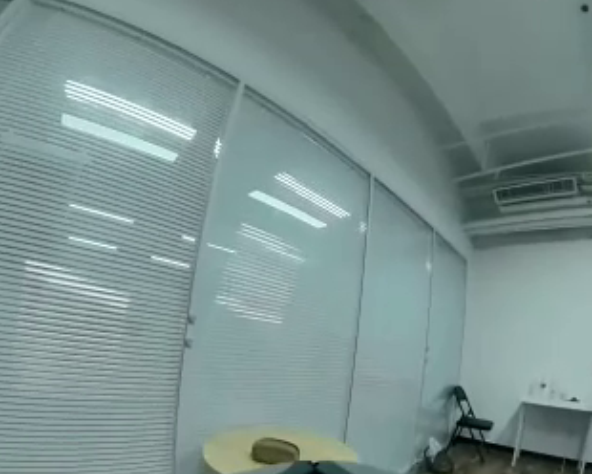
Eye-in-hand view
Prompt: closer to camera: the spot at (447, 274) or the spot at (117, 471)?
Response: spot at (117, 471)

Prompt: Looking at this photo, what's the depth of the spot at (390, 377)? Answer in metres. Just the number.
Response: 1.92

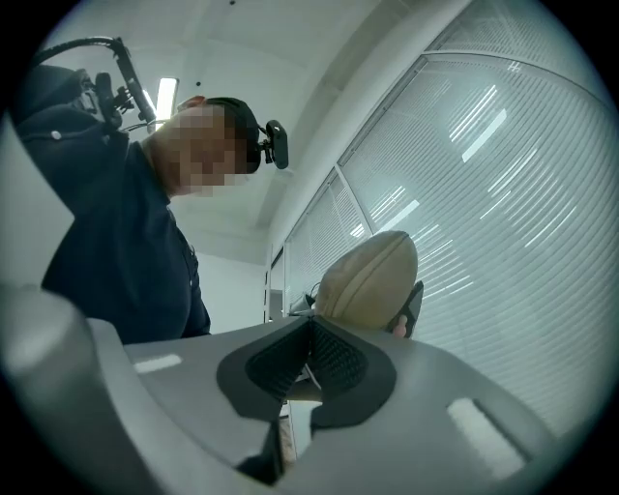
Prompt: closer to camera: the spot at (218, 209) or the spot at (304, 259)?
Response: spot at (304, 259)

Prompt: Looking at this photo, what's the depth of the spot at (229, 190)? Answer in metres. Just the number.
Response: 2.15

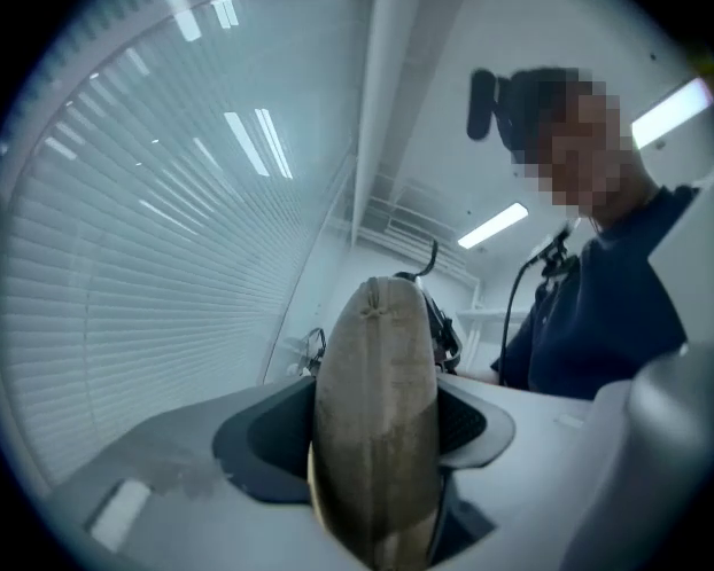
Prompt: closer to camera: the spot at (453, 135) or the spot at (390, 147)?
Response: spot at (453, 135)

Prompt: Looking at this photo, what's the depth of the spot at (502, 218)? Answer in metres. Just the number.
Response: 1.56

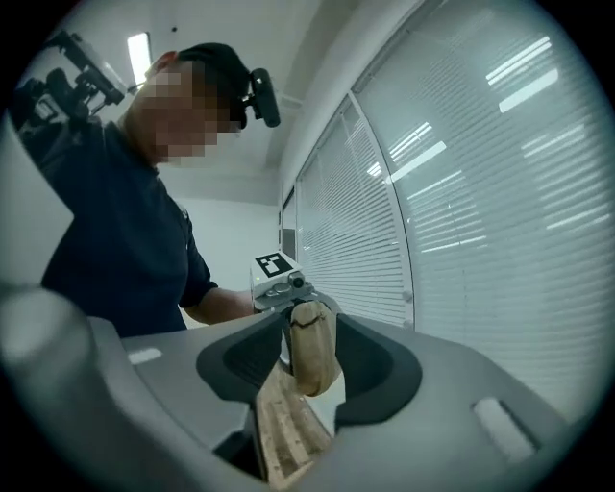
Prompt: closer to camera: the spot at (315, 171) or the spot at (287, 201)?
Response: spot at (315, 171)

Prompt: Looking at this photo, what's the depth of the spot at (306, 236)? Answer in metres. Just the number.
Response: 1.34

